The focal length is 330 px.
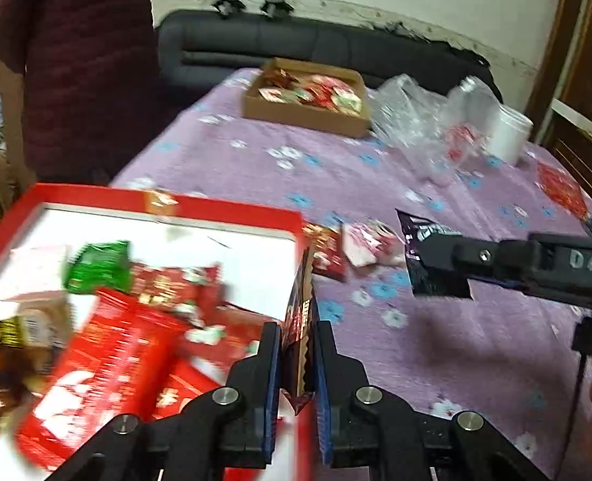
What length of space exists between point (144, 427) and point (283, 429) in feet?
0.38

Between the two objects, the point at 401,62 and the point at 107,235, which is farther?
the point at 401,62

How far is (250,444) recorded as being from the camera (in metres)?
0.07

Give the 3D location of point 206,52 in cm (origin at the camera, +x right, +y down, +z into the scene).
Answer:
(-42.9, -90.1, 136.3)

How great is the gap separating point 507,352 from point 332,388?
9.24 inches

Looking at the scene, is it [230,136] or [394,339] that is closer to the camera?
[394,339]

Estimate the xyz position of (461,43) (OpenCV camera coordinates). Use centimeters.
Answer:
(93.3, -111.4, 145.6)

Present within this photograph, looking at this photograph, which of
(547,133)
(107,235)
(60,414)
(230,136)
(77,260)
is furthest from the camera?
(547,133)

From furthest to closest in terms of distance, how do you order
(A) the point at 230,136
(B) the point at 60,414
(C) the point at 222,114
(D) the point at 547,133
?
(D) the point at 547,133 > (C) the point at 222,114 > (A) the point at 230,136 > (B) the point at 60,414

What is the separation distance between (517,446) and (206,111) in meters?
0.56

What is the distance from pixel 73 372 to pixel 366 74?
1624mm

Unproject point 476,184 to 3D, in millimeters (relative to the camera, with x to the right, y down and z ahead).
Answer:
(276, -86, 449)

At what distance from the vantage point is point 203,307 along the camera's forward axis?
0.19 meters

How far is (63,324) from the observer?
0.550 feet

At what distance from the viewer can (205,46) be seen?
53.00 inches

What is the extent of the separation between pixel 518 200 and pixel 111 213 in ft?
1.84

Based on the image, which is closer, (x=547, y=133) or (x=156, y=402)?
(x=156, y=402)

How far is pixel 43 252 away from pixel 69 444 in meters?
0.18

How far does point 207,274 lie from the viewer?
0.21 m

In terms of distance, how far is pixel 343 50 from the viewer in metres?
1.38

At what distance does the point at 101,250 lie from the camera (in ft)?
0.70

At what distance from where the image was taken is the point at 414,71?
4.652 feet

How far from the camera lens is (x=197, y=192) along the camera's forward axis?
1.059 ft
